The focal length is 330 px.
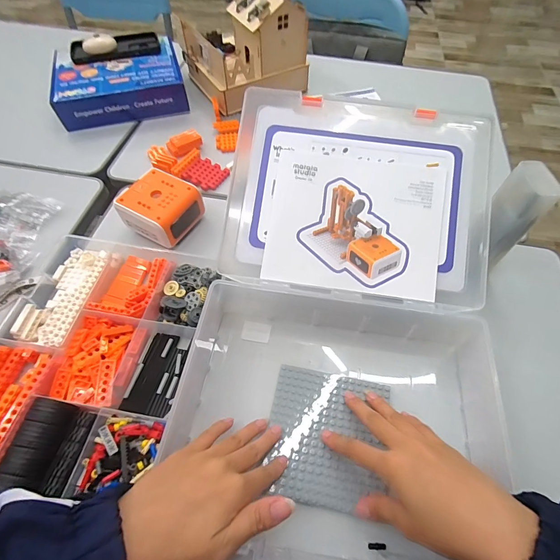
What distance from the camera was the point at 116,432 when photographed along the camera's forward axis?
0.337 m

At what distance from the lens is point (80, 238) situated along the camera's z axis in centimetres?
47.9

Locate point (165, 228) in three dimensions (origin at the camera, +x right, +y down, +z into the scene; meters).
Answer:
(-0.150, -0.069, 0.447)

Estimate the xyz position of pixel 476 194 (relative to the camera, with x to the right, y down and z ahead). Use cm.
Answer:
(23.4, -10.2, 38.5)

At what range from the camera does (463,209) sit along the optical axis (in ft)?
1.252

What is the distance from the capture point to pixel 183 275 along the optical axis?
0.435 metres

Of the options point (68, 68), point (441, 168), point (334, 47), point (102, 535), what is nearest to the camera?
point (102, 535)

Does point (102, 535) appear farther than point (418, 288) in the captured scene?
No

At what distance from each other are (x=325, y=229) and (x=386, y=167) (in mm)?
105

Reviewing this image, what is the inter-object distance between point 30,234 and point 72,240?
0.072m

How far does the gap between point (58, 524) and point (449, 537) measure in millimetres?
258

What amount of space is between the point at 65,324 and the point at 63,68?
519 mm

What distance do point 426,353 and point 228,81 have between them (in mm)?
557

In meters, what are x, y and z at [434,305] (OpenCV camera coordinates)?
(0.173, 0.028, 0.367)

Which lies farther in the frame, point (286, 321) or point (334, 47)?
point (334, 47)

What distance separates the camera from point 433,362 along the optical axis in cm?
40.9

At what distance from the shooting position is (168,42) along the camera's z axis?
2.244 ft

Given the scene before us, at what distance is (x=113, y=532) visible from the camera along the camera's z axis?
0.700 ft

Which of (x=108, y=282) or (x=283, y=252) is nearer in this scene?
(x=283, y=252)

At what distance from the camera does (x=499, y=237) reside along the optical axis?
39.5 cm

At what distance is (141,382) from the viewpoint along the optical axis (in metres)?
0.383

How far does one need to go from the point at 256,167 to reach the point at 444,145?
226mm

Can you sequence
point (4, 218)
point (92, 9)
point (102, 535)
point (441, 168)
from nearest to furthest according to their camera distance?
point (102, 535)
point (441, 168)
point (4, 218)
point (92, 9)
